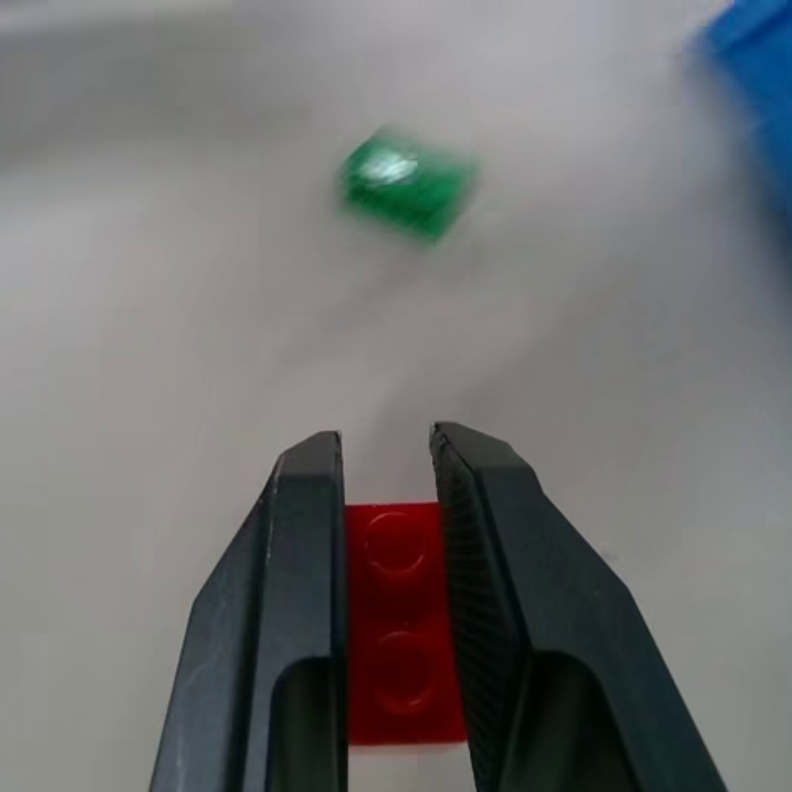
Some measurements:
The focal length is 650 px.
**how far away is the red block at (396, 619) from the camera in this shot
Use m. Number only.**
0.085

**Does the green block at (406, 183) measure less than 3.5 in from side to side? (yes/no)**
Yes

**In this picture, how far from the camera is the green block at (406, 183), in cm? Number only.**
18.6

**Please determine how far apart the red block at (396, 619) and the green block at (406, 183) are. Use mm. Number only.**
136

